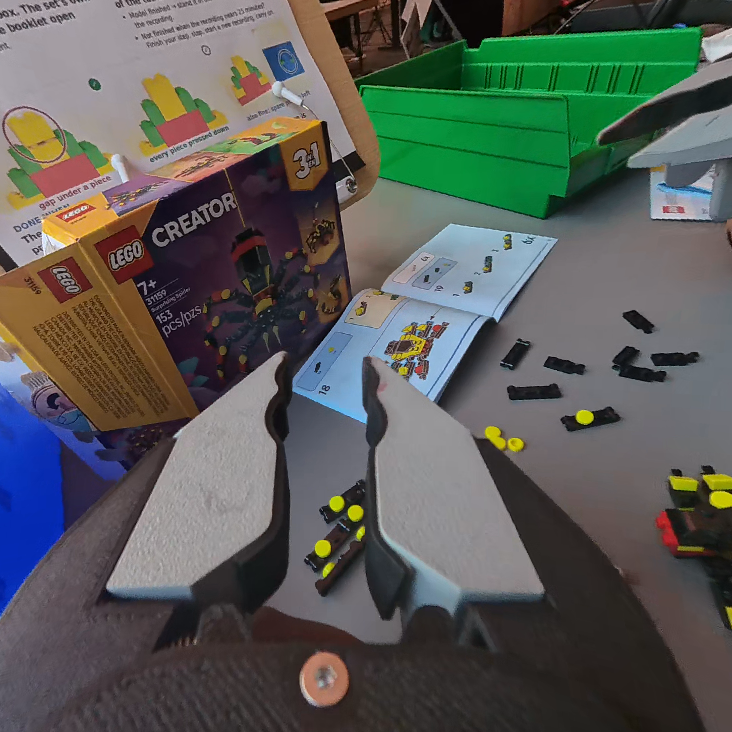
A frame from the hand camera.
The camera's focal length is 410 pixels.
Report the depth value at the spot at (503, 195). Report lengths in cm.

approx. 43.9 cm

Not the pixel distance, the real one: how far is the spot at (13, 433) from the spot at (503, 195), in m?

approx. 0.454 m

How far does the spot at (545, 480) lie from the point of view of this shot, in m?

approx. 0.217 m

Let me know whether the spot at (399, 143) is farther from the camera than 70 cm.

no

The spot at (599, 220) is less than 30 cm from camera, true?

no

